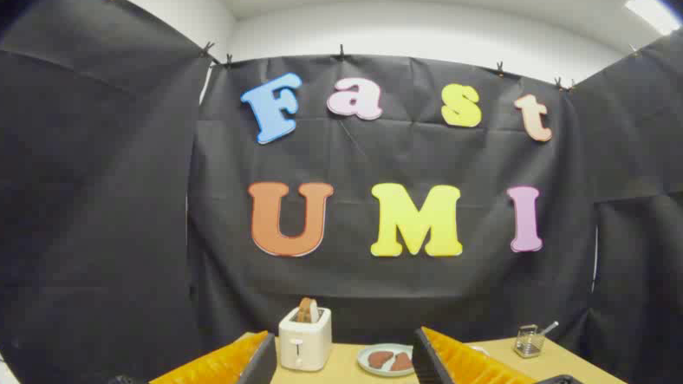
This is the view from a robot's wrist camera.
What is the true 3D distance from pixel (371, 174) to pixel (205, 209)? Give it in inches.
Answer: 26.9 in
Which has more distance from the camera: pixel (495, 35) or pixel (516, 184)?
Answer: pixel (495, 35)
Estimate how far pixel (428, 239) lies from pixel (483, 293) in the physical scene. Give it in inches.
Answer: 14.1 in
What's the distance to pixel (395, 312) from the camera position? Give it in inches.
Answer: 38.7 in
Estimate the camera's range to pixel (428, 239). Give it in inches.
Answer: 41.3 in
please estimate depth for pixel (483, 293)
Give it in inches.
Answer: 38.9 in
